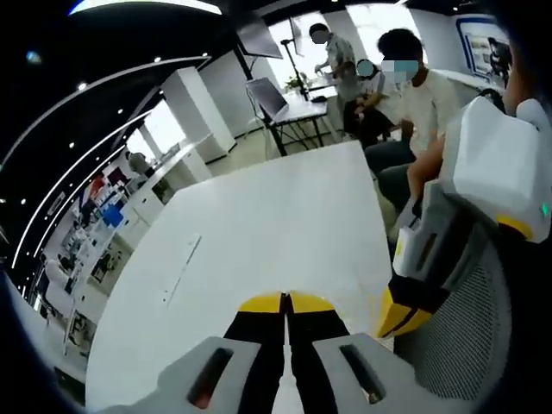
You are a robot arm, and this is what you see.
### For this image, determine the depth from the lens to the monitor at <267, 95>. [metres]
0.838 metres

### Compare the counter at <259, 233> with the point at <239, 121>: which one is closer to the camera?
The counter at <259, 233>

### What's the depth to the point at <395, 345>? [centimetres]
18.5 centimetres

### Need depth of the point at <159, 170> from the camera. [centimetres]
296.5 centimetres

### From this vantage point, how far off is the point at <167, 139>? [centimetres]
444.4 centimetres

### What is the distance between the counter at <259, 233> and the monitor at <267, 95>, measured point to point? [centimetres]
74.4 centimetres

